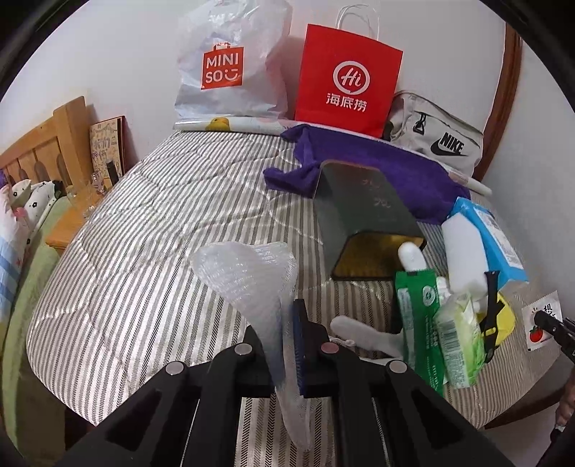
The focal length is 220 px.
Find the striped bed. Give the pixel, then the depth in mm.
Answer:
(161, 230), 210 mm

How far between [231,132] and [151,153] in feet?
0.56

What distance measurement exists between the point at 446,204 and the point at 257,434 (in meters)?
0.36

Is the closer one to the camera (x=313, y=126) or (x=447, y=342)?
(x=447, y=342)

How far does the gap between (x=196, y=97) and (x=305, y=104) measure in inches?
9.59

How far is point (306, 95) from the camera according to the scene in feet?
1.34

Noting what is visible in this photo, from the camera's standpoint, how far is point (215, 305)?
0.544ft

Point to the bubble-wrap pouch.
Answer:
(251,280)

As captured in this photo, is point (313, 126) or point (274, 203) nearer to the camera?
point (274, 203)

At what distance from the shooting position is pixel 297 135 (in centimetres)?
38.1

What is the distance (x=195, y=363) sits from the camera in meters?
0.13

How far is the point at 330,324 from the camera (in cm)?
16.2

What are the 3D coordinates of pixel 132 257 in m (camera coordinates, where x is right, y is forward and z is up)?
(-0.151, 0.182, -0.008)

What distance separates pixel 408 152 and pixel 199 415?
53.5cm

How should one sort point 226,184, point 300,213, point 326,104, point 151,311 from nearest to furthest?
1. point 151,311
2. point 300,213
3. point 226,184
4. point 326,104

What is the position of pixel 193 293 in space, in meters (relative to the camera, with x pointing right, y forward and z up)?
(-0.075, 0.170, -0.036)

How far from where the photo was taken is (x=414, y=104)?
40.0cm

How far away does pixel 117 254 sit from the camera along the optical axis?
18.0 cm

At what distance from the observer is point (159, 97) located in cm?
45.7
